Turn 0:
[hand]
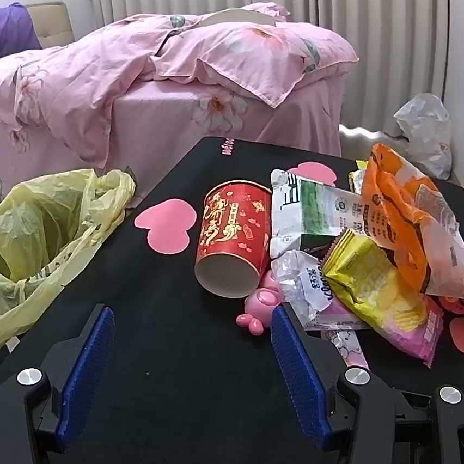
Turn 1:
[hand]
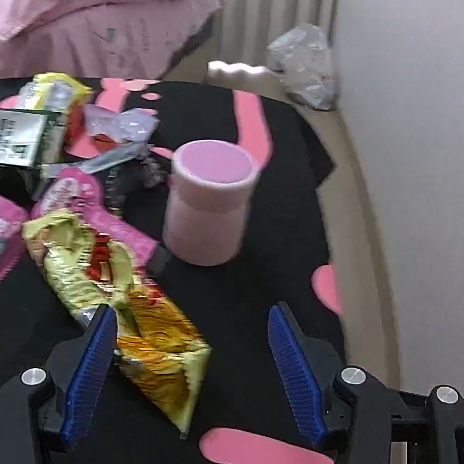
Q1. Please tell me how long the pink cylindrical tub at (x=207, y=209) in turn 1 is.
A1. 0.081 m.

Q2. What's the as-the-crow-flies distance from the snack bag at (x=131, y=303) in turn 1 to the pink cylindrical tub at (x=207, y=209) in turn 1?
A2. 0.068 m.

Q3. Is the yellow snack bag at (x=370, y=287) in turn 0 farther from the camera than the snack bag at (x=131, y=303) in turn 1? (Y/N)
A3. Y.

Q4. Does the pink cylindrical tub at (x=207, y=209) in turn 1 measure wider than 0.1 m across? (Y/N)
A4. N.

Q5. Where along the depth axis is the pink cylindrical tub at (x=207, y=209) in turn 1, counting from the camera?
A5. 0.191 m.

